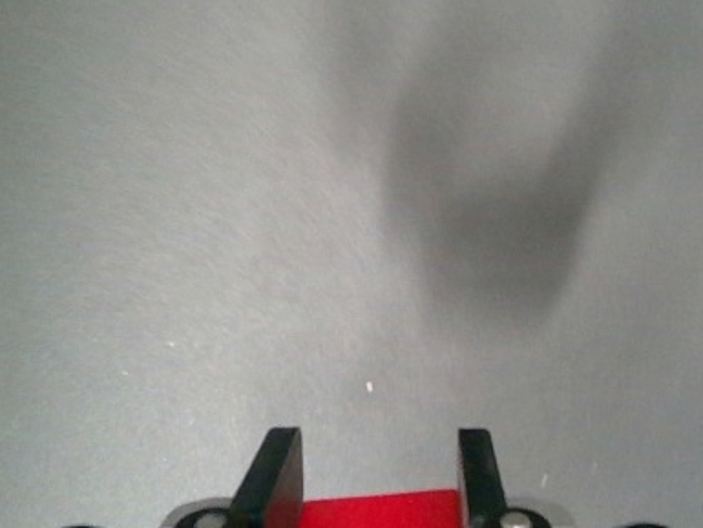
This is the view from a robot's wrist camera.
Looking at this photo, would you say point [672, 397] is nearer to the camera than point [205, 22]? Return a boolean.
false
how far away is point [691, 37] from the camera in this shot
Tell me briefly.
Roughly 168 millimeters.
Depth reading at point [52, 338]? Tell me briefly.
The camera is 223 millimeters from point [52, 338].
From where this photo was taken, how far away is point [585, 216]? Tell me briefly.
That's 191 millimeters.
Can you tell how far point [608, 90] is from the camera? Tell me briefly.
It's roughly 176 millimeters from the lens.
